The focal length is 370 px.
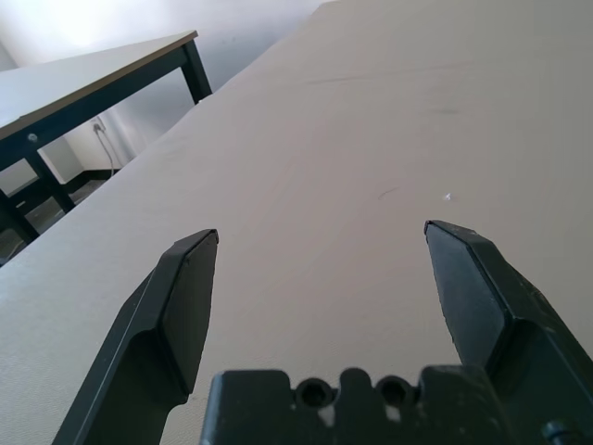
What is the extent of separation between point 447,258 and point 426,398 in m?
0.054

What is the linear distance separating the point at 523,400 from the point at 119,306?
207mm

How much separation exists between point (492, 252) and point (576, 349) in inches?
1.14

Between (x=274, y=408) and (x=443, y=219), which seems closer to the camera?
(x=274, y=408)

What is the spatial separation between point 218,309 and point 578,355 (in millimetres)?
162

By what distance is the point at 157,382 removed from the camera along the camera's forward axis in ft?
0.262

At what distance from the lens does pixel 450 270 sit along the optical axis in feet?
0.328

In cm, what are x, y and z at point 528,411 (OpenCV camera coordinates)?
(4.6, 3.7, 7.2)

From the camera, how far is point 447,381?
0.195 feet

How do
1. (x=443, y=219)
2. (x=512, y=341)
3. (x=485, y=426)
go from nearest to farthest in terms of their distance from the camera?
(x=485, y=426), (x=512, y=341), (x=443, y=219)

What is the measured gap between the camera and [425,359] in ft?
0.489

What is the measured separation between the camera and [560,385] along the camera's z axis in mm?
65

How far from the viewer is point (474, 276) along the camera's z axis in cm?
8.7

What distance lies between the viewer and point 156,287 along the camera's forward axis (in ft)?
0.281

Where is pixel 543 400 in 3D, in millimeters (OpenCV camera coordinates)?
(46, 33, 68)

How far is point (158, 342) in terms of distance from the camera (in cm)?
7.8

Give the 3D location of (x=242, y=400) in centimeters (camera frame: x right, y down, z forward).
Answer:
(-0.9, 2.8, 5.9)

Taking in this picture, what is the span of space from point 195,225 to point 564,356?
0.775 ft

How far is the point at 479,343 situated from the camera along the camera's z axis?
0.272 ft

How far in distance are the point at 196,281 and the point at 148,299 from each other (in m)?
0.020

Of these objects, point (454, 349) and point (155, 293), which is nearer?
point (155, 293)

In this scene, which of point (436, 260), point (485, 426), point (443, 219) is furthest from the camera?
point (443, 219)
